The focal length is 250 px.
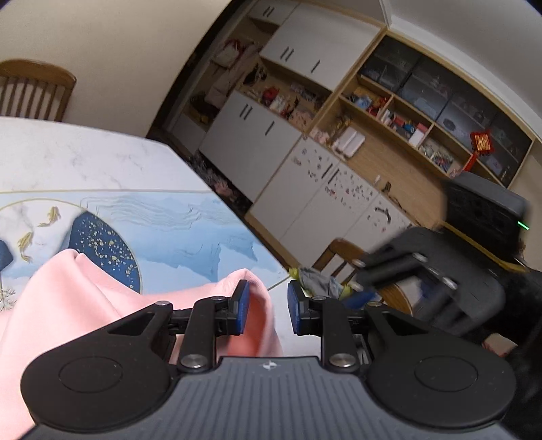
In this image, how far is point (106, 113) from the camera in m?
0.99

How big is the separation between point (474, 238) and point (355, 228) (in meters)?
1.86

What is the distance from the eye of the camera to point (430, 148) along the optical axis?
1.75 metres

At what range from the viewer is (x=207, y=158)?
8.898 ft

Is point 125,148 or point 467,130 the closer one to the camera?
point 125,148

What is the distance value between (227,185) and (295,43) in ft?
5.47

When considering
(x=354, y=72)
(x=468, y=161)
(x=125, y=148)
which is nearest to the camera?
(x=125, y=148)

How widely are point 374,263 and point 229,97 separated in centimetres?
277.0

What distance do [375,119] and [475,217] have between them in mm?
2048

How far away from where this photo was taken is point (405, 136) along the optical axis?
71.84 inches

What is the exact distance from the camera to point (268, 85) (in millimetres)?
2562

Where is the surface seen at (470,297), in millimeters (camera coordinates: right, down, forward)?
(147, 53, 137)

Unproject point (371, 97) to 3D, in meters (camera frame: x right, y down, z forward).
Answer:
(0.919, -1.147, 1.940)

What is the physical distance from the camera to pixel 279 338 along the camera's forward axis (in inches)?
14.55

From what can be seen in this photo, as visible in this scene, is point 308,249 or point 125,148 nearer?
point 125,148

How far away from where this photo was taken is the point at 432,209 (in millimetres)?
1891

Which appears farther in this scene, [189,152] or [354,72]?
[189,152]

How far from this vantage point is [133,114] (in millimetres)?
1121

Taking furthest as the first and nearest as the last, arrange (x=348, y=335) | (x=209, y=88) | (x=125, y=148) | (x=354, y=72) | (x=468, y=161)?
(x=209, y=88), (x=354, y=72), (x=468, y=161), (x=125, y=148), (x=348, y=335)

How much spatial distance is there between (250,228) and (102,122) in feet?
5.38

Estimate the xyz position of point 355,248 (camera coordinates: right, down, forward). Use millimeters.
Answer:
(331, 88, 936)

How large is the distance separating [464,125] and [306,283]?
1.91m

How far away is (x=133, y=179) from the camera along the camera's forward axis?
463 mm
